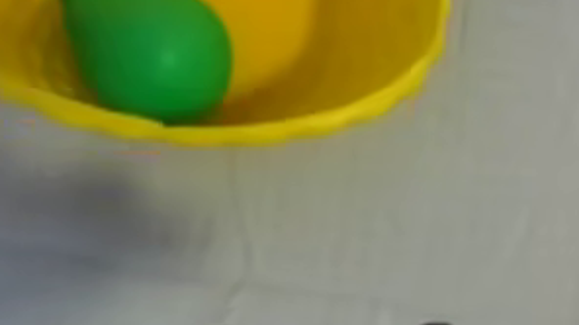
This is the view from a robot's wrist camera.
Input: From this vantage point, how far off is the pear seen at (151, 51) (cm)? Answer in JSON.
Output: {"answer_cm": 34.1}
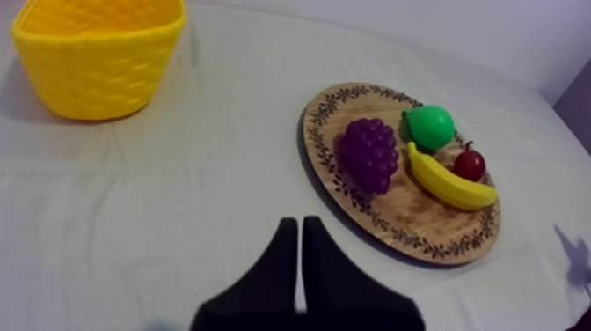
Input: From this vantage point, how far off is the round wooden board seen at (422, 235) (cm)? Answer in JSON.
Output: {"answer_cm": 37.4}
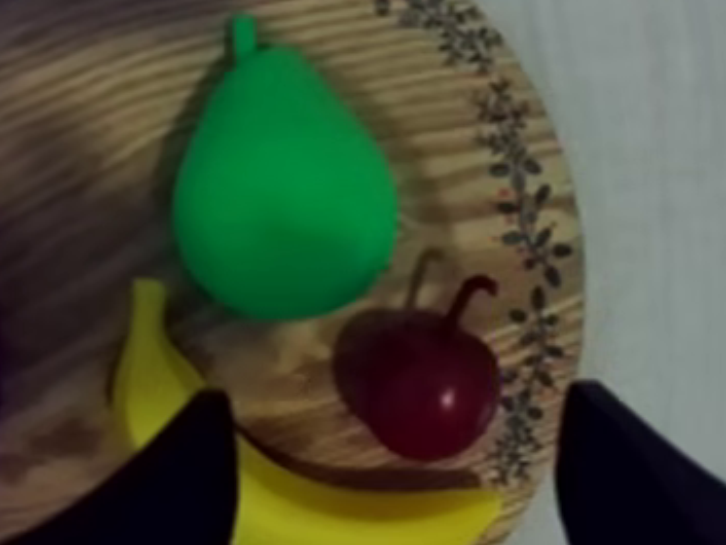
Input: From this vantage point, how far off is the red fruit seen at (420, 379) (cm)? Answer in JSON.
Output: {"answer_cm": 27.0}
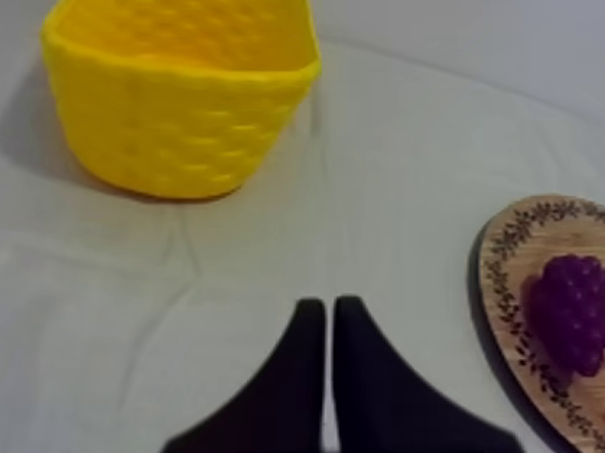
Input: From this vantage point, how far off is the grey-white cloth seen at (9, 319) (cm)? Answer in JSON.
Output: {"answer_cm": 30.2}
